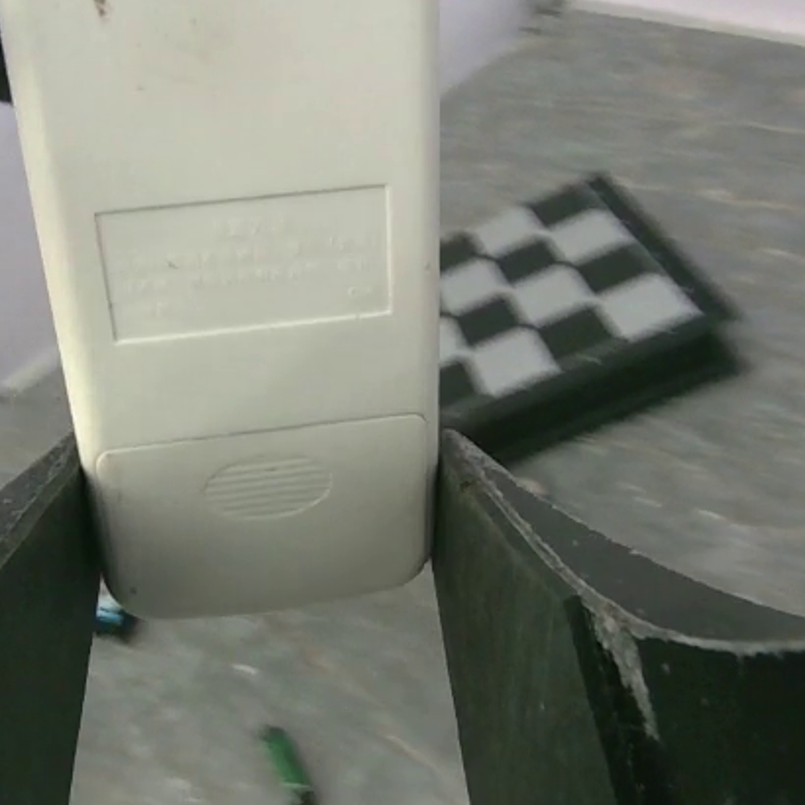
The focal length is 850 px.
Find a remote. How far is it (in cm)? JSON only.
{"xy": [216, 2], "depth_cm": 9.8}
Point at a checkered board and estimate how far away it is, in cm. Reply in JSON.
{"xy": [580, 313], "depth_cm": 43.8}
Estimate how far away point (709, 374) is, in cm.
41.5
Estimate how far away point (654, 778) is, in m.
0.061
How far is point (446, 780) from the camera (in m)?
0.338
